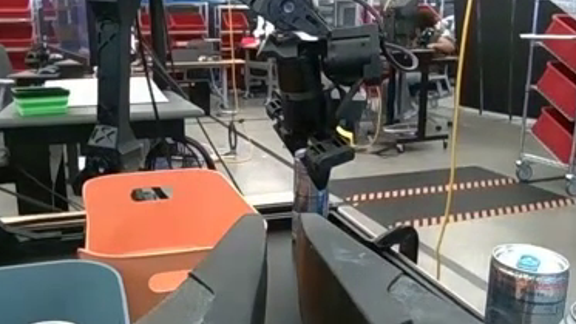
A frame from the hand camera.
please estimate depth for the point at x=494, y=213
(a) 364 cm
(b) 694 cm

(a)

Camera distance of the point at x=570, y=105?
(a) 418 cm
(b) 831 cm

(a)

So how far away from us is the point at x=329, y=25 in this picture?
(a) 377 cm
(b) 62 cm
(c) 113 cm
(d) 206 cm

(b)

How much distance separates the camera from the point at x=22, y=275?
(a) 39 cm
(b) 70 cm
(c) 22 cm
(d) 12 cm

(a)

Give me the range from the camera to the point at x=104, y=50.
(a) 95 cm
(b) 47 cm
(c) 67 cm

(c)

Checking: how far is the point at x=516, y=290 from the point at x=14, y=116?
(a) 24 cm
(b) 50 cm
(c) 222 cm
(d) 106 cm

(d)

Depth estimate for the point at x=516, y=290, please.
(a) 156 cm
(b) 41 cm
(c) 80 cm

(b)

